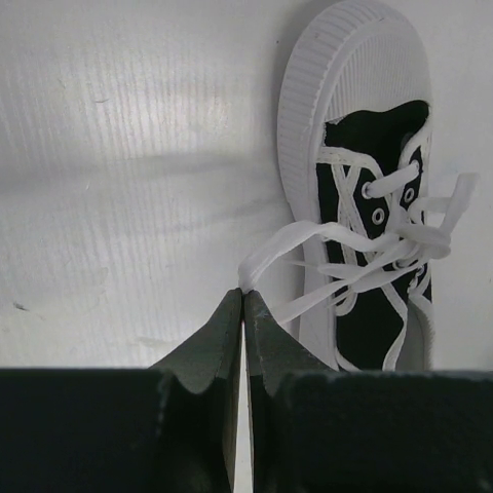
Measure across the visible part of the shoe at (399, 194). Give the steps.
Actual size ≈ 10.2 cm
Endpoints: (280, 167), (465, 210)
Apparent size = √((465 − 280)² + (210 − 167)²) = 190 px
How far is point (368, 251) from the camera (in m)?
0.207
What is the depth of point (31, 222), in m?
0.177
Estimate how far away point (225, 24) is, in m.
0.185
